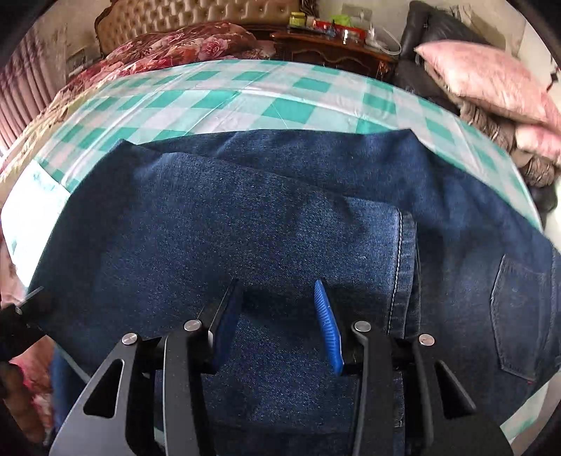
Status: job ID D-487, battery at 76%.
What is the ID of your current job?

My current job ID is D-487.

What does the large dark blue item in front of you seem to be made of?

Denim fabric

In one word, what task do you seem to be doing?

Folding

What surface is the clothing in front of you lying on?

It is lying on a green and white checkered cloth, which looks like a bedsheet.

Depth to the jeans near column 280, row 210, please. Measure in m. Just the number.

0.143

